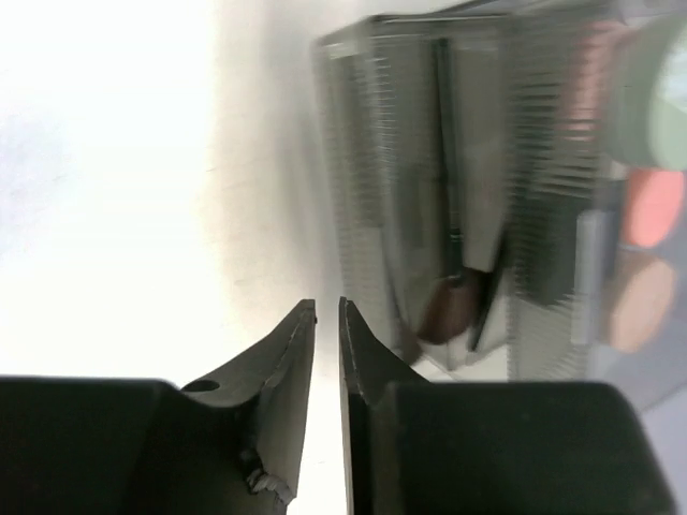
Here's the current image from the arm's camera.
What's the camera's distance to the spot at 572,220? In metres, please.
The depth of the spot at 572,220 is 0.21 metres.
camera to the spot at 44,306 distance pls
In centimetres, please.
Looking through the camera, the spot at 44,306 is about 23 centimetres away.
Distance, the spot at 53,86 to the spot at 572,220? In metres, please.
The distance of the spot at 53,86 from the spot at 572,220 is about 0.26 metres.
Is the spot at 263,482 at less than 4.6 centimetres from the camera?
No.
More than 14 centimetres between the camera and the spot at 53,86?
Yes.
